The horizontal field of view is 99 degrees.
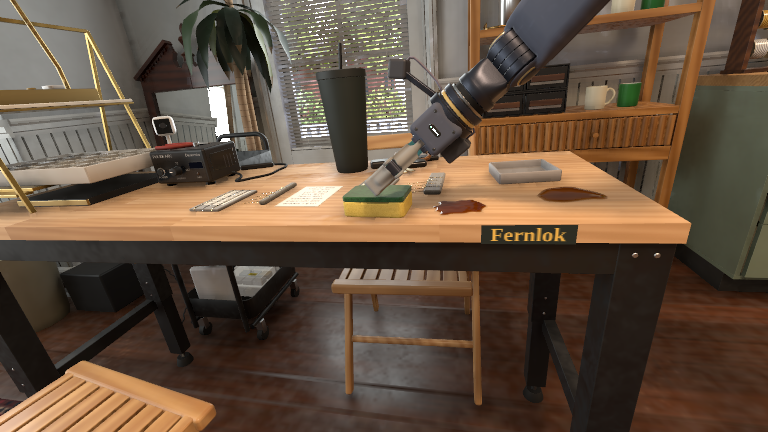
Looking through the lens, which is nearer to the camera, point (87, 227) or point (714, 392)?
point (87, 227)

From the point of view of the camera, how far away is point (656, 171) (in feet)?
5.848

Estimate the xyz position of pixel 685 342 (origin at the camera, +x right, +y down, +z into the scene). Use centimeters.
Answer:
(107.1, 44.9, 117.3)

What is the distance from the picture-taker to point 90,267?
1.681m

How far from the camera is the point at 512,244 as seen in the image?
439 millimetres

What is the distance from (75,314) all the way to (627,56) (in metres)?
3.065

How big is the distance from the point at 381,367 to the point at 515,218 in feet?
3.097

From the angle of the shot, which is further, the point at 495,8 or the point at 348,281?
the point at 495,8

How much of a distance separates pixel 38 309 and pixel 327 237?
1927 millimetres

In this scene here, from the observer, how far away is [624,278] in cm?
42.5

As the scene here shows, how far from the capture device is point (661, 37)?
59.23 inches

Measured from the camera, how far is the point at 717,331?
120.7cm

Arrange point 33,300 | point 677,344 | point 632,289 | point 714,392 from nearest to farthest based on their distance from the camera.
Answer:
point 632,289, point 714,392, point 677,344, point 33,300

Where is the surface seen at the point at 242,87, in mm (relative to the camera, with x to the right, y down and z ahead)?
(-700, -636, 1633)

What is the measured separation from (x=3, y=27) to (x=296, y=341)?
6.530 ft

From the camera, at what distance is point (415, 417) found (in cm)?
99.8

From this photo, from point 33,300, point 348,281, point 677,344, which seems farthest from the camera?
point 33,300

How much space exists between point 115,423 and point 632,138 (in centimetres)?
184.8

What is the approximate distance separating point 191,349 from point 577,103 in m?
2.180

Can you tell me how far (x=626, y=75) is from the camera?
164.3 cm

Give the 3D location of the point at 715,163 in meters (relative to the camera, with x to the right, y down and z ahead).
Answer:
(1.429, -0.226, 1.422)

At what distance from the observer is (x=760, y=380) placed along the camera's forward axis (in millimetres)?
1011

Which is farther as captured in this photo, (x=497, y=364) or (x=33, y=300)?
(x=33, y=300)
